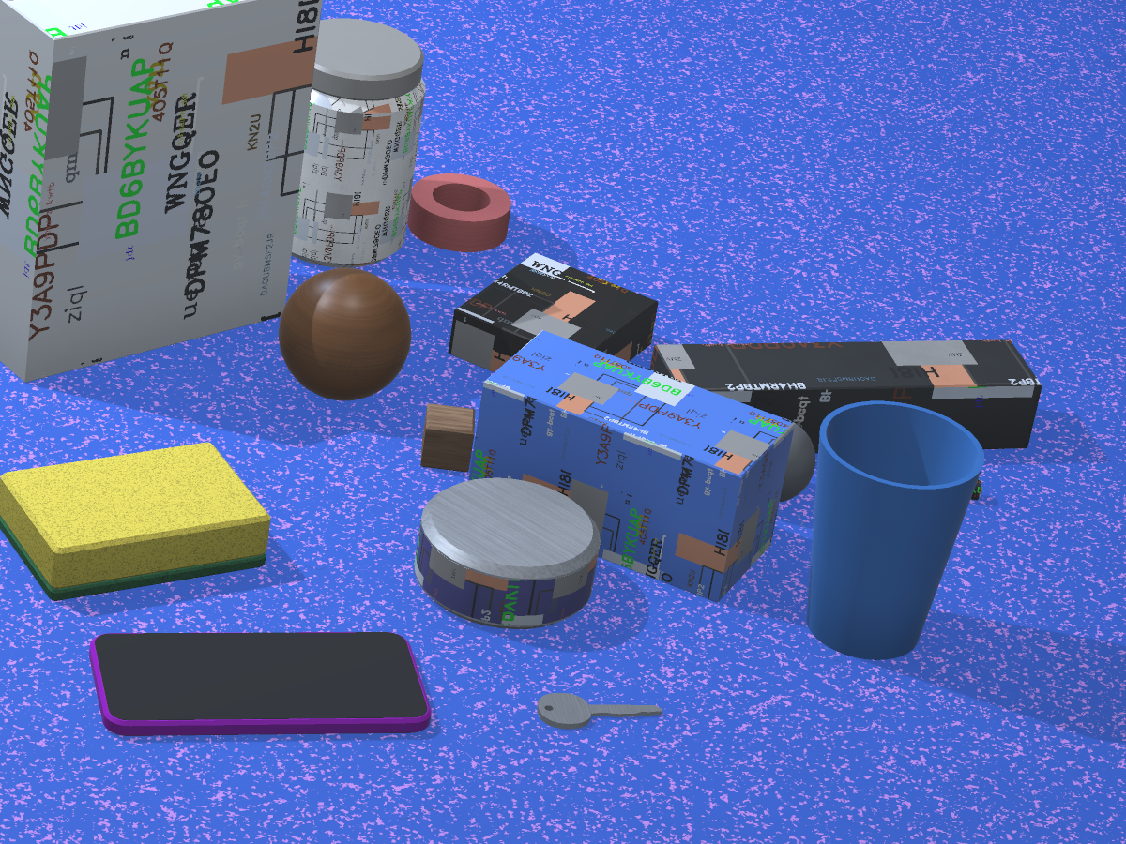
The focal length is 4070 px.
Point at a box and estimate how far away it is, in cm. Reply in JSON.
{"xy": [639, 459], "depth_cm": 192.6}
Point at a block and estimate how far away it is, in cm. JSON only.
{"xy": [448, 437], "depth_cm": 199.9}
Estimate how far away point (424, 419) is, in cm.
204.9
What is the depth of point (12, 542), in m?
1.89
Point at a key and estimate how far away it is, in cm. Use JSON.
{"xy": [582, 712], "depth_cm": 184.0}
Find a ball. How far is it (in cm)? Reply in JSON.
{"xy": [344, 334], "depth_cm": 201.0}
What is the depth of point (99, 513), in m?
1.88
